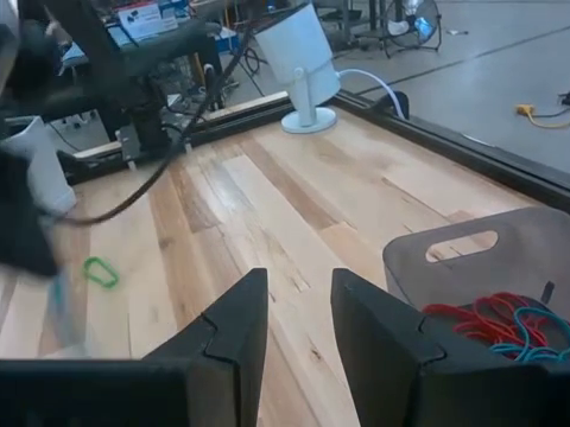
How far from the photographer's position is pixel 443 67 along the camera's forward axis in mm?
3623

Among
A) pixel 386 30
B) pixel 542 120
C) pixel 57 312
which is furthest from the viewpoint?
pixel 386 30

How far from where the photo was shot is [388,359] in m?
0.070

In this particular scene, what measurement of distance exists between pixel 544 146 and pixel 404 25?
260.2cm

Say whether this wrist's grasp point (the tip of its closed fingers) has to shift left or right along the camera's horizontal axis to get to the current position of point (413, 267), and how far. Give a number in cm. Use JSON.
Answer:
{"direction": "right", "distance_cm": 9.0}

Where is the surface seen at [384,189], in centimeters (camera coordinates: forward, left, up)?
(50.5, -12.7, 3.1)

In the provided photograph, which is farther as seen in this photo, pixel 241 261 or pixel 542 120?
pixel 542 120

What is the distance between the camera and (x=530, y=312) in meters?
0.300

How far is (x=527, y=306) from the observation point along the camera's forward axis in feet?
0.992

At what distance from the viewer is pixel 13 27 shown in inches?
7.10

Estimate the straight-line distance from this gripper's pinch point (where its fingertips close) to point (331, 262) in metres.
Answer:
0.297

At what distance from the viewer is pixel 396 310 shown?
79 millimetres

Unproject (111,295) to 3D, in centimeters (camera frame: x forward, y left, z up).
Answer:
(40.9, 18.9, -9.0)

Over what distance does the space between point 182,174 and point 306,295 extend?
1.184 feet

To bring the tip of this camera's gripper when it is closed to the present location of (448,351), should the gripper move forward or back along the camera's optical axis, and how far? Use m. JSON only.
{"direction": "back", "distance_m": 0.046}

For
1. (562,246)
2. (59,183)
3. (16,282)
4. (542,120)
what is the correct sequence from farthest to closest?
(542,120)
(59,183)
(16,282)
(562,246)

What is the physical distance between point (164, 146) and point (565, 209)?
61.2 cm

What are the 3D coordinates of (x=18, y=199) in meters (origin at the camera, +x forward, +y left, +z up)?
(0.195, 0.141, 0.007)

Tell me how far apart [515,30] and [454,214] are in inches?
173.40

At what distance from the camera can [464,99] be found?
9.856 feet

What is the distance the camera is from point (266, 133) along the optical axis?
729 mm

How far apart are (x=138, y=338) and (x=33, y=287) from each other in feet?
0.609

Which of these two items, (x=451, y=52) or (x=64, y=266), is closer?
(x=64, y=266)

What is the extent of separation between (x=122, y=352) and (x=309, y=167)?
1.189 ft

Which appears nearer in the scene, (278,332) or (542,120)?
(278,332)

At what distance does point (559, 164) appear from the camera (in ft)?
6.869

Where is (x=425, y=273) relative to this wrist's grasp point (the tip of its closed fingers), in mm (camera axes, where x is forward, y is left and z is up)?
(185, -100, -26)
